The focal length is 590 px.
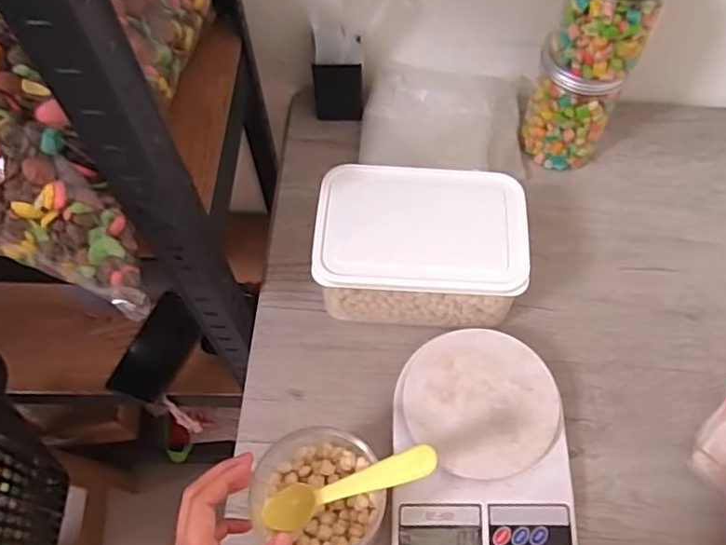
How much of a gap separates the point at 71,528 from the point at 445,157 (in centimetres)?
90.7

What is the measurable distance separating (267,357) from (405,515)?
0.199 meters

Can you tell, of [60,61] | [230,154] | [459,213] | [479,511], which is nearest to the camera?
[60,61]

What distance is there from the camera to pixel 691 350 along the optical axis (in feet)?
1.817

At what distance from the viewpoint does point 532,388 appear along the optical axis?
1.635 ft

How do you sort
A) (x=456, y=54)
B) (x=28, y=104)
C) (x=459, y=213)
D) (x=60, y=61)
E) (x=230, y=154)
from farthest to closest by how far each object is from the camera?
(x=456, y=54), (x=230, y=154), (x=459, y=213), (x=28, y=104), (x=60, y=61)

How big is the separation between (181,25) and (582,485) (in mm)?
524

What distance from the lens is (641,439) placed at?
0.502 meters

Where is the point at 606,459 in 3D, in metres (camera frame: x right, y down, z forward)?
(0.218, 0.167, 0.497)

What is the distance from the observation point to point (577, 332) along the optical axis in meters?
0.568

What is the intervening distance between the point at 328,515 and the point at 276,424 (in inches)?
3.79

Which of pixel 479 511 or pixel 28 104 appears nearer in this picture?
pixel 28 104

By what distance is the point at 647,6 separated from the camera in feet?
1.675

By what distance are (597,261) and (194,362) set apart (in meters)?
0.561

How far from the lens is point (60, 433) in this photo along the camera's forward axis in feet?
3.708

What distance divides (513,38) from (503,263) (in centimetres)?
31.6

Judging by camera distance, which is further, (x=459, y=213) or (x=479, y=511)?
(x=459, y=213)

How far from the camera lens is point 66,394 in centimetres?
86.4

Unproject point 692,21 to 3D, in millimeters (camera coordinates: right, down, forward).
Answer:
(369, -277, 644)

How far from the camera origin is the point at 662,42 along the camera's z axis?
0.669 m

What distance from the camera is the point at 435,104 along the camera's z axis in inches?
26.24

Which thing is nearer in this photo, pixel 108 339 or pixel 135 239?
pixel 135 239

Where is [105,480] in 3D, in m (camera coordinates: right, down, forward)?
(-0.486, 0.401, 1.155)
